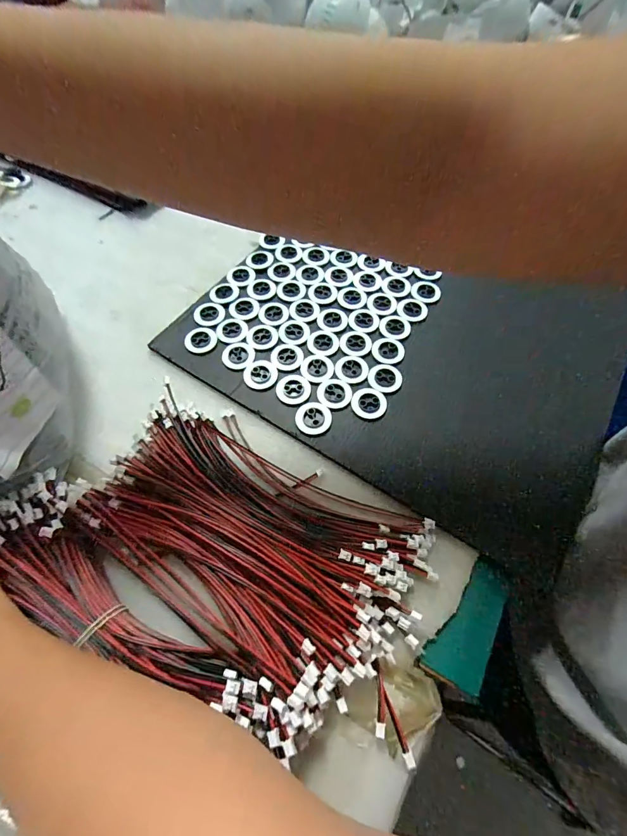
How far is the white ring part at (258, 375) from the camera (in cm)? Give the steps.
Opposite edges: (242, 376), (278, 376)
Physical span ≈ 3.0 cm
Span in pixels = 278 - 242 = 36 px
Focal length ≈ 380 px
Distance from the camera = focal length · physical span / span in pixels = 380 · 3.0 / 36 = 31.7 cm
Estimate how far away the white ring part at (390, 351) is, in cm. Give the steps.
Opposite edges: (371, 351), (404, 351)
Physical span ≈ 3.0 cm
Span in pixels = 404 - 371 = 33 px
Distance from the camera = focal length · physical span / span in pixels = 380 · 3.0 / 33 = 34.5 cm
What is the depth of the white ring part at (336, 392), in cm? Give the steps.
Opposite edges: (316, 394), (352, 394)
Physical span ≈ 3.0 cm
Span in pixels = 352 - 316 = 36 px
Distance from the camera = focal length · physical span / span in pixels = 380 · 3.0 / 36 = 31.7 cm
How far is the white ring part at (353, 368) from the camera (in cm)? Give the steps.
Opposite edges: (334, 370), (368, 370)
Physical span ≈ 2.9 cm
Span in pixels = 368 - 334 = 34 px
Distance from the camera = focal length · physical span / span in pixels = 380 · 2.9 / 34 = 32.4 cm
